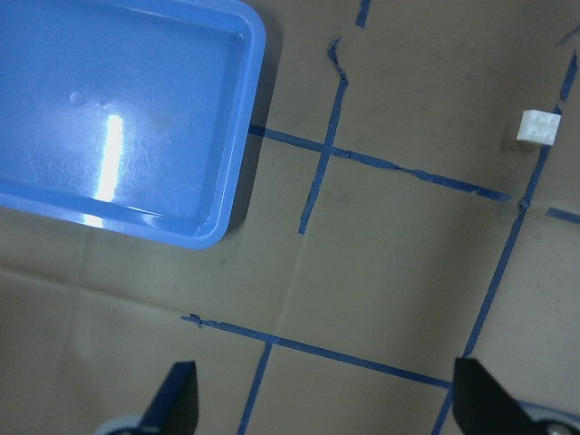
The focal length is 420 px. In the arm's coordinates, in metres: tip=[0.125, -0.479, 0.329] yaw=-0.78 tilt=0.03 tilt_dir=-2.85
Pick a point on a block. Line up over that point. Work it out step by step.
Block: at (538, 127)
Spot straight below the gripper: (307, 233)
Gap right in the image: about 0.249 m
Gap up in the image: about 0.115 m
Image right, in the arm's axes = (cos(yaw), sin(yaw)) = (cos(-0.78), sin(-0.78)) = (0.711, -0.703)
Image up, in the arm's axes = (-sin(yaw), cos(yaw)) = (0.703, 0.711)
Move = gap right * image right + gap up * image up = 0.249 * (0.711, -0.703) + 0.115 * (0.703, 0.711) = (0.258, -0.093) m
Target = tip + move = (0.125, -0.479) + (0.258, -0.093) = (0.383, -0.572) m
Length of the move = sqrt(0.258^2 + (-0.093)^2) = 0.274 m
Lined up to begin with (within 0.02 m)? 0.274 >= 0.02, so no
